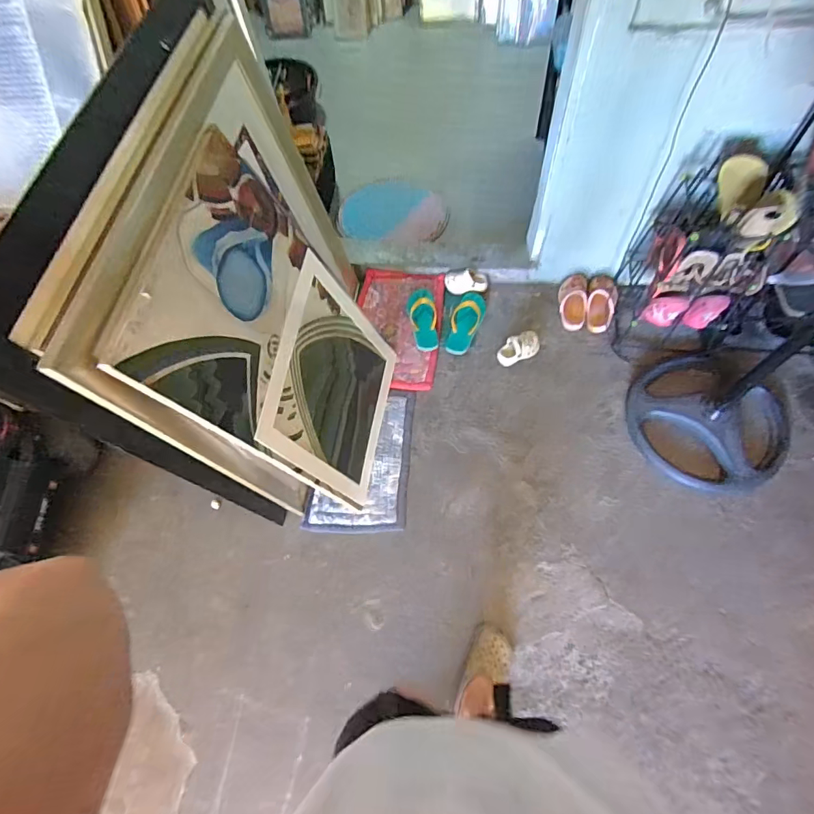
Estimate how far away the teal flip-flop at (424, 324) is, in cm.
179.2
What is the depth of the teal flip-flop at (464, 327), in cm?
176.3
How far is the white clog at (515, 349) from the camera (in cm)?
170.0
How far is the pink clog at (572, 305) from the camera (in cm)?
178.0
